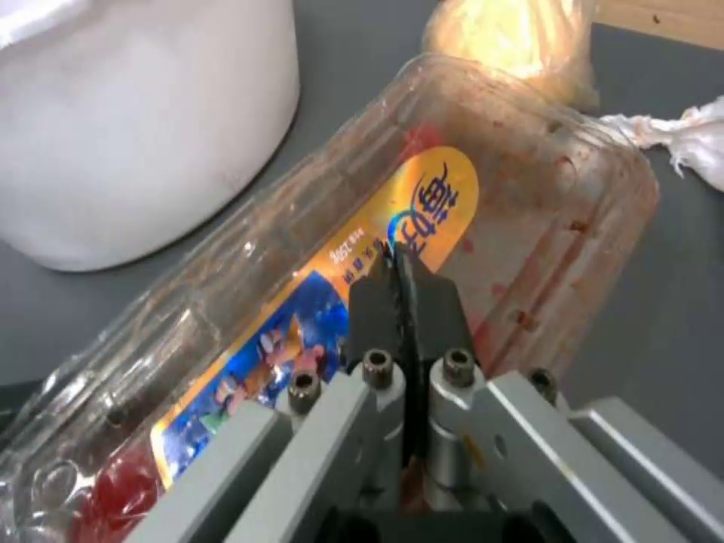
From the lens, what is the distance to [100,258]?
0.596ft

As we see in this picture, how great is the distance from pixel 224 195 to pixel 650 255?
0.19m

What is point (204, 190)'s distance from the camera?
0.18 m

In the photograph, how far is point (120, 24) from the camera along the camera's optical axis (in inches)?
5.11

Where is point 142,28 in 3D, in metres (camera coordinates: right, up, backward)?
(-0.082, 0.068, -0.135)

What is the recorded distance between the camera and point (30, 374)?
0.520ft

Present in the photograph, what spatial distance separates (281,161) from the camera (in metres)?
0.20

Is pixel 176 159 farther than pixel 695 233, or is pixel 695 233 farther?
pixel 176 159

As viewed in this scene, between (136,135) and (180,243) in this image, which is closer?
(136,135)

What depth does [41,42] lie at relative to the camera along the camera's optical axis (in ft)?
0.39

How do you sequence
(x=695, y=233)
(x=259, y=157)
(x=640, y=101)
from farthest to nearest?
(x=259, y=157), (x=640, y=101), (x=695, y=233)

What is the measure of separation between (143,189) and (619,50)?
0.24 meters

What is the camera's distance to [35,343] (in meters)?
0.17

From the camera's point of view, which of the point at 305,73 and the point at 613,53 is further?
the point at 305,73

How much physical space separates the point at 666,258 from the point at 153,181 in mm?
209

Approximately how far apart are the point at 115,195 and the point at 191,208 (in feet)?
0.10

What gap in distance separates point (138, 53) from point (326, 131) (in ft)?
0.30

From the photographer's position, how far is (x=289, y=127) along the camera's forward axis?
21.4cm

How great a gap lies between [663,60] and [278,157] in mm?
193

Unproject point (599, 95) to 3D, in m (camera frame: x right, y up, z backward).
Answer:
(0.110, 0.061, -0.169)

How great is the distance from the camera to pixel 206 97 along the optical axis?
0.546ft

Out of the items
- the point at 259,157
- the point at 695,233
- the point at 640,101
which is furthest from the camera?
the point at 259,157

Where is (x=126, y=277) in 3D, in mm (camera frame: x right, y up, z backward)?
(-116, -2, -178)
